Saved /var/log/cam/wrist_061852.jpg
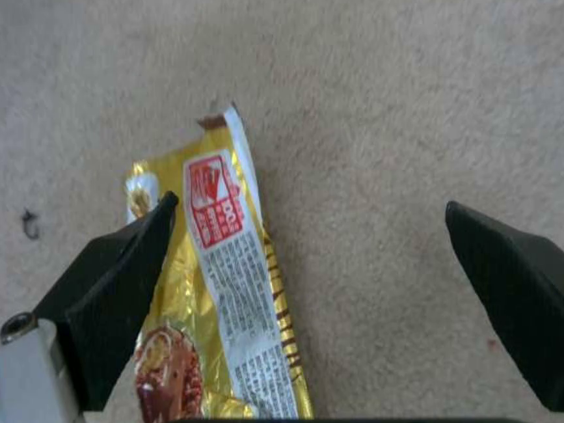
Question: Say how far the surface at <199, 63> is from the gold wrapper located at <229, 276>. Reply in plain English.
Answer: It's about 115 millimetres.

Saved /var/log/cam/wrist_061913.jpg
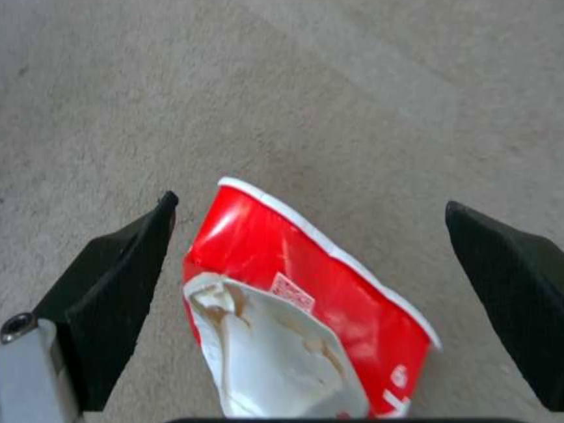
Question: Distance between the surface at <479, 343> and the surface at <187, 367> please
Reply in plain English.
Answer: It comes to 185 millimetres.

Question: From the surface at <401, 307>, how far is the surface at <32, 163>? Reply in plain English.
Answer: Somewhere around 291 millimetres.

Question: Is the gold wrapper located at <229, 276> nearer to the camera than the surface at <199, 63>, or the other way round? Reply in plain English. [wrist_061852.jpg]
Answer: It looks like the gold wrapper located at <229, 276> is nearer.

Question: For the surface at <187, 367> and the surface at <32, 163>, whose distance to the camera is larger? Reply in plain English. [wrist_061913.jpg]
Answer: The surface at <32, 163> is more distant.

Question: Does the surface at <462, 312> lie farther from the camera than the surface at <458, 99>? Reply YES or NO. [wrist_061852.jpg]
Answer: NO.

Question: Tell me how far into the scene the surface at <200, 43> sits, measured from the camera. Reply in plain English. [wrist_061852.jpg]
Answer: About 211 millimetres.

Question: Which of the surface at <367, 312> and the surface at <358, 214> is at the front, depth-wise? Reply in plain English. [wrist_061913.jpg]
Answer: Pretty sure it's the surface at <367, 312>.

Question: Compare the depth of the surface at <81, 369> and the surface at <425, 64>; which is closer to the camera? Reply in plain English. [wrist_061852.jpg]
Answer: Going with the surface at <81, 369>.

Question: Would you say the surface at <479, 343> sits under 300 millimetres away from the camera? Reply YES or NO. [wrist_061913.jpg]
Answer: YES.

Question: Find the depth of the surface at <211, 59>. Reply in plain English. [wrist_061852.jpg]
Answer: The depth is 205 millimetres.

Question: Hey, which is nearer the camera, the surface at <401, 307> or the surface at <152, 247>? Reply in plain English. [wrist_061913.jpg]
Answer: The surface at <152, 247>, it seems.

